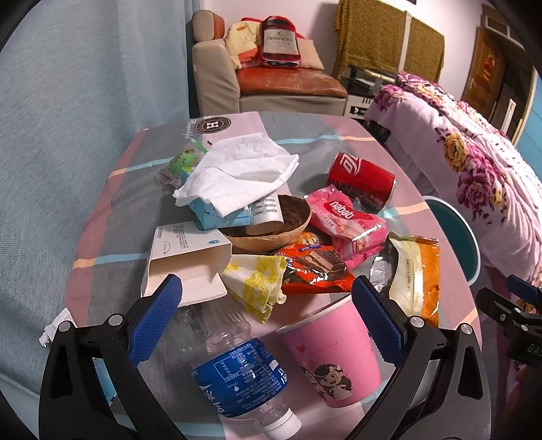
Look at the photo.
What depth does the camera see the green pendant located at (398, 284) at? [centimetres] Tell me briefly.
This image doesn't seem to have a green pendant in it.
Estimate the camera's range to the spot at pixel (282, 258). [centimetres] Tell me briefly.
The camera sees the spot at pixel (282, 258) at a depth of 14.8 cm.
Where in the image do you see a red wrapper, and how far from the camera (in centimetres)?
(315, 267), 17.1 cm
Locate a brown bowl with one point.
(270, 242)
